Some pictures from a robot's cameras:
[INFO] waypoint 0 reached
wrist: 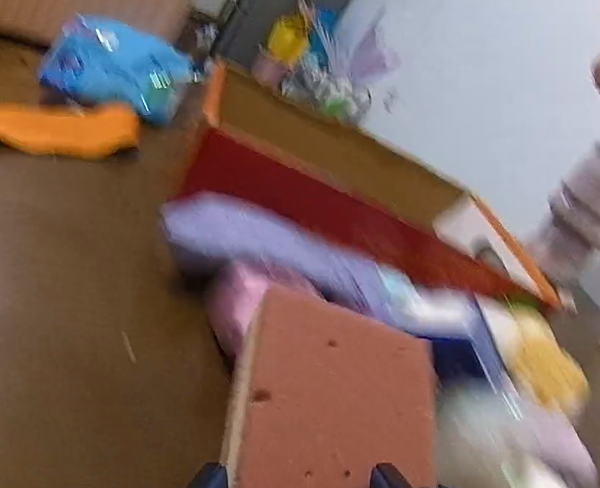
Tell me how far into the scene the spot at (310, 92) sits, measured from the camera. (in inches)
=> 88.0
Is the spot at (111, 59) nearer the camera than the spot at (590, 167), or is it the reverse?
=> spot at (111, 59)
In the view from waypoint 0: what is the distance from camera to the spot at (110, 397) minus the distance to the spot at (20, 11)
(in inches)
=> -10.7
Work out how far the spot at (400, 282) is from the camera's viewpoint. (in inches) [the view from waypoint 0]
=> 14.9
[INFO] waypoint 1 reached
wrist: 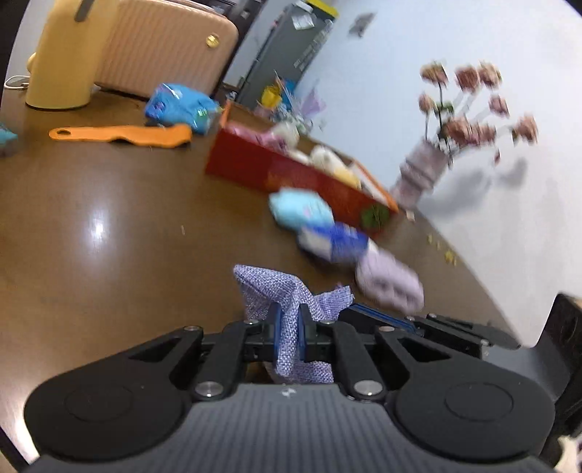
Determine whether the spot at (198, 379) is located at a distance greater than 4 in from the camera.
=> no
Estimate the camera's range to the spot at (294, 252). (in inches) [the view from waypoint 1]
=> 12.4
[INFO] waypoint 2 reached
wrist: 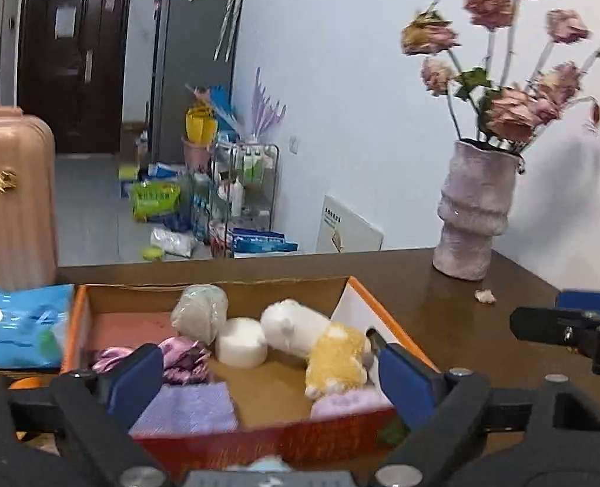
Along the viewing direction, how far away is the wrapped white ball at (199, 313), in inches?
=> 17.2
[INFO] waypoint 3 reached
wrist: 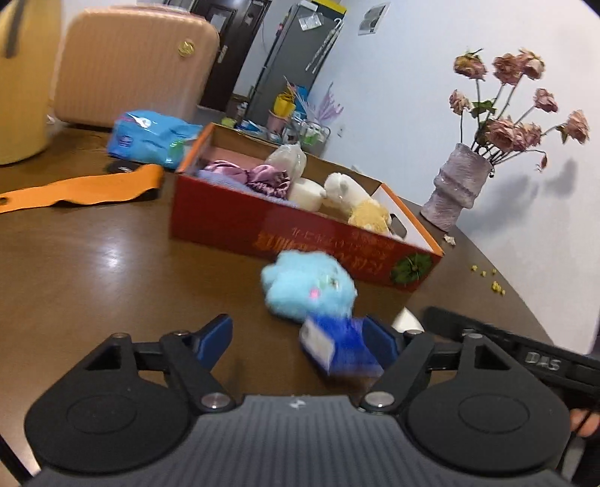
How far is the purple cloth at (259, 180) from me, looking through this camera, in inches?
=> 13.8
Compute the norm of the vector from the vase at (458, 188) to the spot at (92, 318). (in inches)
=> 30.5
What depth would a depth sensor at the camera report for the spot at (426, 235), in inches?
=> 14.5
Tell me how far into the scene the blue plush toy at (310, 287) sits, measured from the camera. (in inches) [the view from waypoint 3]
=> 9.2
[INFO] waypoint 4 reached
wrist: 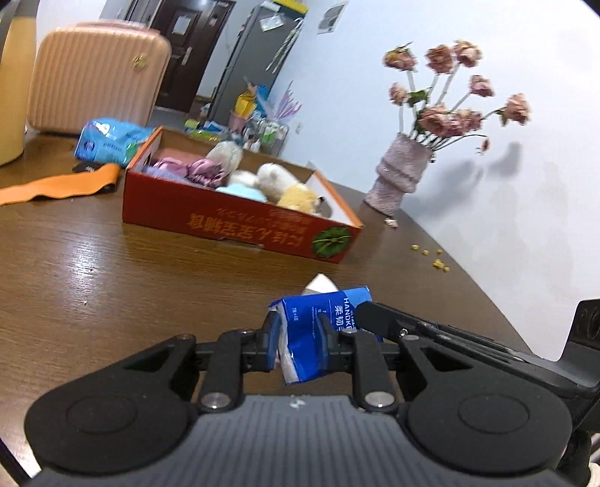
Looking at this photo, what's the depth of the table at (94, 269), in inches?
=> 8.7
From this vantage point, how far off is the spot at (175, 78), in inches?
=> 140.7
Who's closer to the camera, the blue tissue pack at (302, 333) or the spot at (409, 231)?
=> blue tissue pack at (302, 333)
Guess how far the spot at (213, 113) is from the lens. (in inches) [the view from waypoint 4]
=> 108.2
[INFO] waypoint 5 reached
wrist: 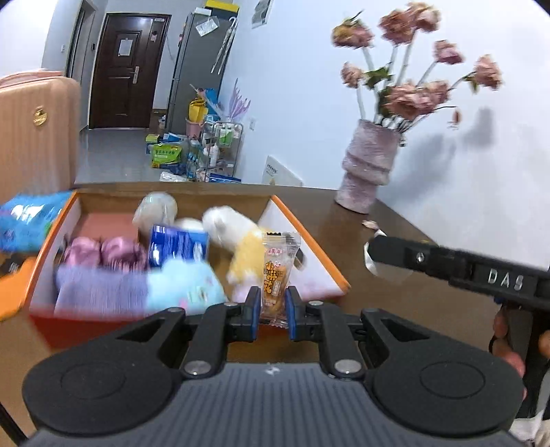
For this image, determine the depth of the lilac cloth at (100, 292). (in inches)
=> 8.1
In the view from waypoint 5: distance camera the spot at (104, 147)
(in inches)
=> 108.1
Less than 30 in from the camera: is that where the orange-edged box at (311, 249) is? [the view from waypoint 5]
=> yes
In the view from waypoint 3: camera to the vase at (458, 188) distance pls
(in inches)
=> 25.2
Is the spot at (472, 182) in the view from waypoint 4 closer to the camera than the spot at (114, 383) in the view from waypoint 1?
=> no
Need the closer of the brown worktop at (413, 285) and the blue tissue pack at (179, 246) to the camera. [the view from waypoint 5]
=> blue tissue pack
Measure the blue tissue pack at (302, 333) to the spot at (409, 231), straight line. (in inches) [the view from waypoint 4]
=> 27.9
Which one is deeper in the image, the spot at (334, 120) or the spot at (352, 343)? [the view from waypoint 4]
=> spot at (334, 120)
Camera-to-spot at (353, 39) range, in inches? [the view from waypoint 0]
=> 104.4
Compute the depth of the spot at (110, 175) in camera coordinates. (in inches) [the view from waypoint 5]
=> 83.9
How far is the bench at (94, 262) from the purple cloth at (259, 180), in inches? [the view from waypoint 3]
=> 8.8
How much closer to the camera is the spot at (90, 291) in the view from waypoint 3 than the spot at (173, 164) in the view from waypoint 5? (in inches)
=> 91.9
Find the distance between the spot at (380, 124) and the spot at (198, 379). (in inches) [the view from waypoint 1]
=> 62.9
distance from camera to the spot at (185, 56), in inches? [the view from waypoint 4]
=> 134.0
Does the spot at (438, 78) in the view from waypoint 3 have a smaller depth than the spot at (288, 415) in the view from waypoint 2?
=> no
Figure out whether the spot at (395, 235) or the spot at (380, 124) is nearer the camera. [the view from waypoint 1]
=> spot at (395, 235)
